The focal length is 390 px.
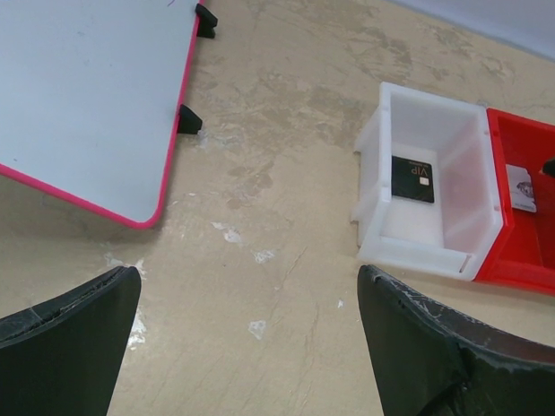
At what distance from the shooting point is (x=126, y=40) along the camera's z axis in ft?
1.167

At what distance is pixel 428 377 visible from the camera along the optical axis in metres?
0.086

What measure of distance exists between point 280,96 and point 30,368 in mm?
428

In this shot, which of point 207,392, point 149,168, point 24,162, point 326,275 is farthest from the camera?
point 326,275

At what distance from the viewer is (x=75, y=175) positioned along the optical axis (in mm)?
289

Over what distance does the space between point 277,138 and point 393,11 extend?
312mm

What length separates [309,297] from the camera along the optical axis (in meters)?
0.370

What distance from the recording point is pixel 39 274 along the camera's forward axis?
0.328 metres

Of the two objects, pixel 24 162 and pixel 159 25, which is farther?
pixel 159 25

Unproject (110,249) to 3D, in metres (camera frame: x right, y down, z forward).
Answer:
(-0.154, 0.039, 0.350)

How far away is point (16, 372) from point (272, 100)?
423mm

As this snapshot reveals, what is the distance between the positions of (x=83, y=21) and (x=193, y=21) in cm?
15.3

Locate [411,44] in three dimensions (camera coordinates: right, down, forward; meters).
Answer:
(0.193, -0.235, 0.559)

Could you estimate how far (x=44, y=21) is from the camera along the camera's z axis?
290mm

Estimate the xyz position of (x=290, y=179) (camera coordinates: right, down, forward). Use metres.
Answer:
(0.013, -0.030, 0.421)

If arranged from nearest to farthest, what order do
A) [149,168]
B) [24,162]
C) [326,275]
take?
[24,162] → [149,168] → [326,275]

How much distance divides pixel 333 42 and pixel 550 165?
0.305m

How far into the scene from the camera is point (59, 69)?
29.3cm

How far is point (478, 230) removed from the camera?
369 mm

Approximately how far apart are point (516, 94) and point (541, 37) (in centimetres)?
13.9

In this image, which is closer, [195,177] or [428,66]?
[195,177]

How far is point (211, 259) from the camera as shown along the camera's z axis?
1.201 feet

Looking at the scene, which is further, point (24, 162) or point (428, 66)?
point (428, 66)
